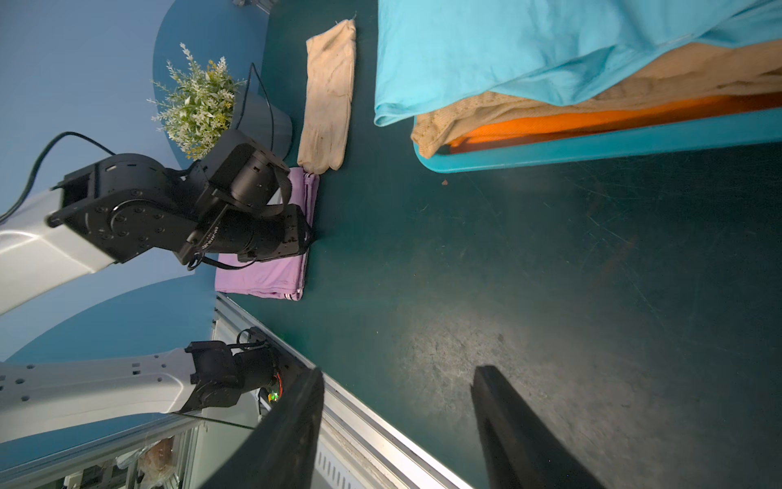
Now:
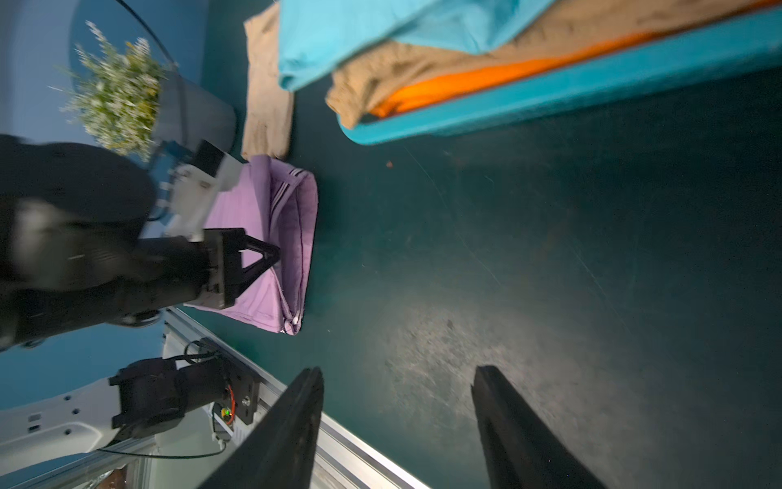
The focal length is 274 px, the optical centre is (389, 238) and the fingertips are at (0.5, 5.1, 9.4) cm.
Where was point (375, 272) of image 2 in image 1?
[426, 281]
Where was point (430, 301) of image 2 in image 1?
[481, 314]
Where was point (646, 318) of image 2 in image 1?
[706, 351]
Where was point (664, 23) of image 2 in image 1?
[744, 90]
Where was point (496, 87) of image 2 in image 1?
[574, 135]
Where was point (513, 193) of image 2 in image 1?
[571, 221]
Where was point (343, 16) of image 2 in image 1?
[446, 73]
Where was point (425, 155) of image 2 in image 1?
[482, 177]
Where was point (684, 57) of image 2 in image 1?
[771, 131]
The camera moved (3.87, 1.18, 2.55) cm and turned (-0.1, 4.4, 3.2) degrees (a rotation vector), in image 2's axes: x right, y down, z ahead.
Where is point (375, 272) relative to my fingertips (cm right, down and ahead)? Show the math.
Same point in image 1: (426, 281)
Lens distortion: small
Without the rotation = (426, 281) rotated by (0.1, -4.4, -3.2) degrees = (407, 279)
Shift in x = 407 - 375 = 32 px
Pixels from centre = 407 - 389 = 18 px
Depth = (focal length × move right - pixels from centre × move ahead) / shift = (274 × 3.87 - 18 × 2.55) / 32 = (1060.38 - 45.9) / 32 = 1014.48 / 32 = 31.7 cm
Right of the camera ≈ -1.5 cm
Down from the camera ≈ 3.6 cm
Offset = (right, down, depth) - fingertips = (-1.5, 3.6, 31.7) - (0.5, 5.1, 9.4) = (-2.0, -1.5, 22.3) cm
Is that point where the fingertips would close? no
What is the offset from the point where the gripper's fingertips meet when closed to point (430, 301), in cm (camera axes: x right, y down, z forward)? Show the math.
Same point in image 1: (481, 314)
Lens distortion: small
Without the rotation = (481, 314) rotated by (0.1, -4.4, -3.2) degrees = (462, 307)
Shift in x = 462 - 430 = 32 px
Pixels from centre = 462 - 389 = 73 px
Depth = (focal length × move right - pixels from centre × move ahead) / shift = (274 × 3.87 - 73 × 2.55) / 32 = (1060.38 - 186.15) / 32 = 874.23 / 32 = 27.3 cm
Right of the camera ≈ 4.2 cm
Down from the camera ≈ 5.8 cm
Offset = (right, down, depth) - fingertips = (4.2, 5.8, 27.3) - (0.5, 5.1, 9.4) = (3.7, 0.7, 17.9) cm
Is that point where the fingertips would close? no
